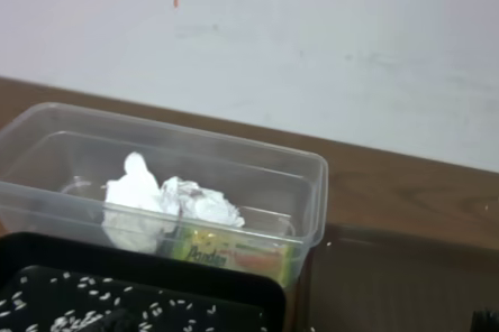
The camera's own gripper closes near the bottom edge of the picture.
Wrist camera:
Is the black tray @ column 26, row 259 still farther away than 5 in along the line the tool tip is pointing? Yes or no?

yes

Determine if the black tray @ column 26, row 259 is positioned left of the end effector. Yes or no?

yes

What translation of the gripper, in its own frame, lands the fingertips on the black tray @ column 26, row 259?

left: 10.4 in / down: 5.2 in / forward: 8.4 in

